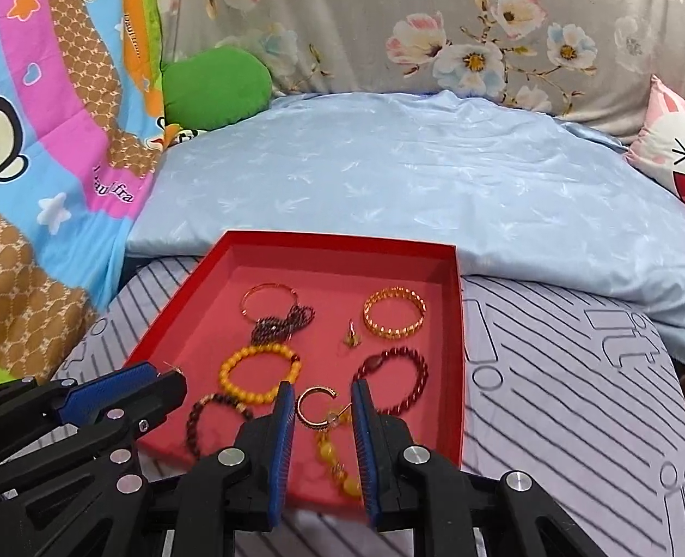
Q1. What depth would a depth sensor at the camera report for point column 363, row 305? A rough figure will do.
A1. 13 in.

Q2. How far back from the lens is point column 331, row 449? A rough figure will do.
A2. 8 in.

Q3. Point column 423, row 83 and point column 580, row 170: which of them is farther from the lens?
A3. Point column 423, row 83.

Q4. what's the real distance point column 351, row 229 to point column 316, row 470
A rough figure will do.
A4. 10 in.

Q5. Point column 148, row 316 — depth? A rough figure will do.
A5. 13 in.

